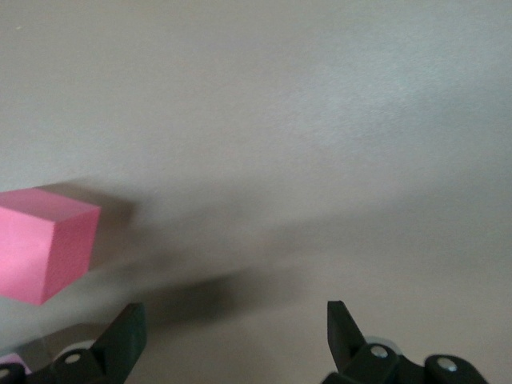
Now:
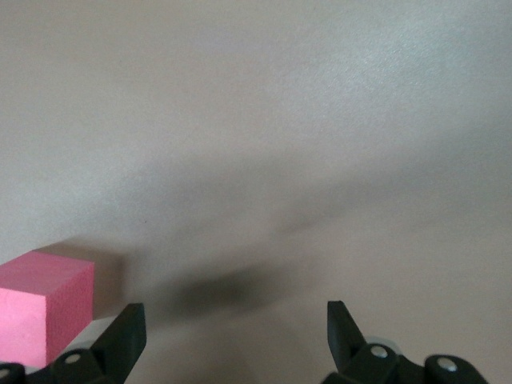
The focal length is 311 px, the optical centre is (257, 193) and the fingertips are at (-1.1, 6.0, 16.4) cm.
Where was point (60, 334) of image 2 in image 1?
[58, 272]
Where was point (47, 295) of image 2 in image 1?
[55, 222]
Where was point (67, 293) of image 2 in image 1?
[72, 230]
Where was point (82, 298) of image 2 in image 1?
[83, 243]
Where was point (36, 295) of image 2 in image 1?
[44, 220]
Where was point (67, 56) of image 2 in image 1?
out of view
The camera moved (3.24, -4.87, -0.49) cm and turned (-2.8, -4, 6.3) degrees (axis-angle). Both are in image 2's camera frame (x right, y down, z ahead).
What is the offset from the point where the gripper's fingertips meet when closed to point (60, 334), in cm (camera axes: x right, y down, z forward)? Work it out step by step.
Match in image 1: (58, 272)
Lens distortion: small
Without the rotation = (58, 272) rotated by (2.8, 4, -6.3) degrees = (98, 272)
Parallax in y = 272 - 334 = -62 px
Pixels from centre = 272 - 193 = 79 px
Depth = (focal length * move down - pixels from centre * move ahead) / parallax = (311 * (-4.87) - 79 * (-0.49)) / (-62) = (-1514.57 - (-38.71)) / (-62) = -1475.86 / (-62) = 23.8 cm
Right of the camera ~ -15.4 cm
Down from the camera ~ 10.9 cm
From the fingertips = (right, down, depth) - fingertips = (-15.4, 10.9, 23.8) - (-1.1, 6.0, 16.4) = (-14.3, 4.9, 7.4) cm
Between the fingers? no
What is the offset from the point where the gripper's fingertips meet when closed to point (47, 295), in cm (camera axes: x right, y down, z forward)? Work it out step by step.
Match in image 1: (55, 222)
Lens distortion: small
Without the rotation = (55, 222) rotated by (2.8, 4, -6.3) degrees = (89, 226)
Parallax in y = 226 - 295 = -69 px
Pixels from centre = 226 - 193 = 33 px
Depth = (focal length * move down - pixels from centre * move ahead) / parallax = (311 * (-4.87) - 33 * (-0.49)) / (-69) = (-1514.57 - (-16.17)) / (-69) = -1498.4 / (-69) = 21.7 cm
Right of the camera ~ -14.9 cm
Down from the camera ~ 7.2 cm
From the fingertips = (right, down, depth) - fingertips = (-14.9, 7.2, 21.7) - (-1.1, 6.0, 16.4) = (-13.8, 1.2, 5.3) cm
Between the fingers? no
